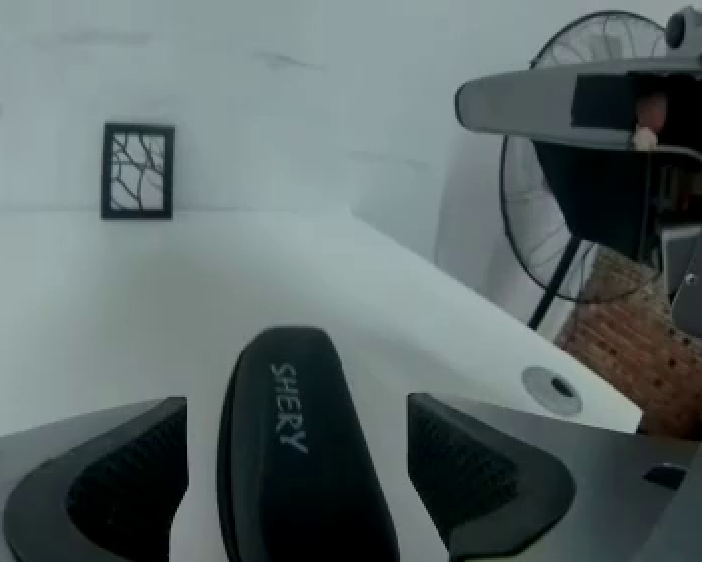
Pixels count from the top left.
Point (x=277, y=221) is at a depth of 512 millimeters.
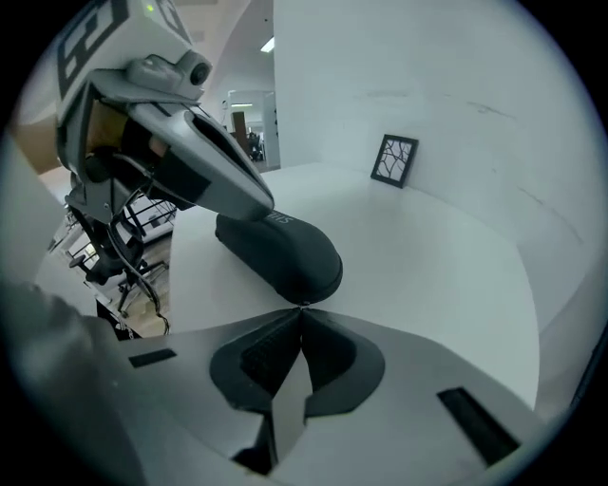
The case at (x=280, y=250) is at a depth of 109 millimeters.
